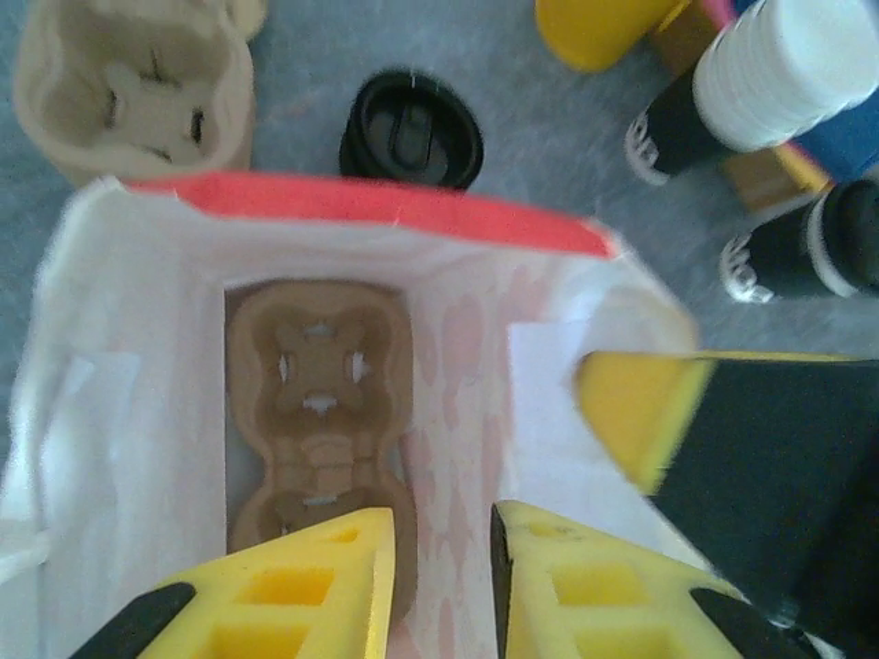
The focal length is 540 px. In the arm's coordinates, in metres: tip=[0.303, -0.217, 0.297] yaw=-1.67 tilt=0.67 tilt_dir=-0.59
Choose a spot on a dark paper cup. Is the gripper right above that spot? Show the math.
Dark paper cup: pixel (804, 247)
Where the gripper would land: (296, 435)
Offset right in the image ≈ 0.353 m
Offset up in the image ≈ 0.131 m
Image right, in the arm's axes = (cos(yaw), sin(yaw)) = (cos(-1.67), sin(-1.67)) = (-0.099, -0.995)
Image up, in the arm's axes = (-sin(yaw), cos(yaw)) = (0.995, -0.099)
Move = offset right × image right + offset up × image up = 0.353 × (-0.099, -0.995) + 0.131 × (0.995, -0.099) = (0.095, -0.364) m
Goal = tip + move = (0.303, -0.217) + (0.095, -0.364) = (0.398, -0.581) m
Length of the move = √(0.095² + (-0.364)²) = 0.376 m
Lined up (within 0.02 m)? 0.376 ≥ 0.02, so no
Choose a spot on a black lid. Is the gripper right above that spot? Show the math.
Black lid: pixel (412, 131)
Where the gripper would land: (296, 435)
Offset right in the image ≈ 0.065 m
Offset up in the image ≈ 0.197 m
Image right, in the arm's axes = (cos(yaw), sin(yaw)) = (cos(-1.67), sin(-1.67)) = (-0.099, -0.995)
Image up, in the arm's axes = (-sin(yaw), cos(yaw)) = (0.995, -0.099)
Move = offset right × image right + offset up × image up = 0.065 × (-0.099, -0.995) + 0.197 × (0.995, -0.099) = (0.190, -0.084) m
Goal = tip + move = (0.303, -0.217) + (0.190, -0.084) = (0.493, -0.301) m
Length of the move = √(0.190² + (-0.084)²) = 0.208 m
Lined up (within 0.02 m)? 0.208 ≥ 0.02, so no
